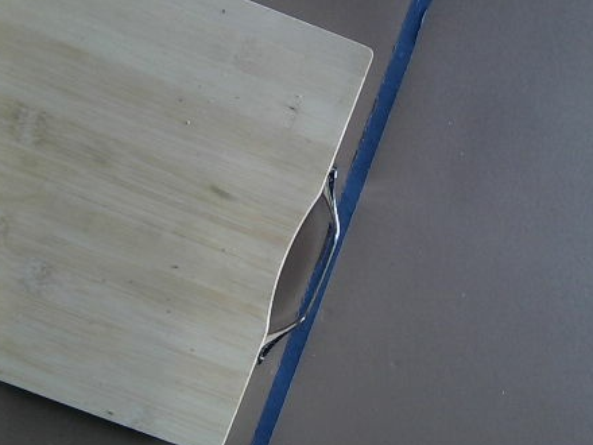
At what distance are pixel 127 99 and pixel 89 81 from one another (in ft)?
0.071

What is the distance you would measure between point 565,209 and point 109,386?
27.3cm

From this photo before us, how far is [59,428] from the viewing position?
0.355 m

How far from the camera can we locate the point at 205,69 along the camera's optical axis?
0.331 m

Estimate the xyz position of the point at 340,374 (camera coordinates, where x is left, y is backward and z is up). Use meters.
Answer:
(-0.025, -0.358, -0.087)

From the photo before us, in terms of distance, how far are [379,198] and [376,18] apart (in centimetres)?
9.8

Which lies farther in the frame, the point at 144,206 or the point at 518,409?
the point at 518,409

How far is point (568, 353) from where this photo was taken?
360 mm

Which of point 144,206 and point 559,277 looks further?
point 559,277

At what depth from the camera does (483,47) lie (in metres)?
0.343

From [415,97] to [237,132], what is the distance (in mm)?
100

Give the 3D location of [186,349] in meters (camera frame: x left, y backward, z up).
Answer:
(0.061, -0.341, -0.070)

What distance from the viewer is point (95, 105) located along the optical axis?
33.0cm

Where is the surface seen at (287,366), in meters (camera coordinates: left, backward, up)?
(0.005, -0.357, -0.083)

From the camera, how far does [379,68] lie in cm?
34.2

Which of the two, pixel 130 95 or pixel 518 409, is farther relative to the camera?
pixel 518 409

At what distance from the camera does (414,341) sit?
358mm

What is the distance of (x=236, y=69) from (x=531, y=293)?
20.7 cm

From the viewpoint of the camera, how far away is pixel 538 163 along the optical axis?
35.0cm

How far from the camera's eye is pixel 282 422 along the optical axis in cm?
36.0

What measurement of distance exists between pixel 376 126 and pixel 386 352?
129mm
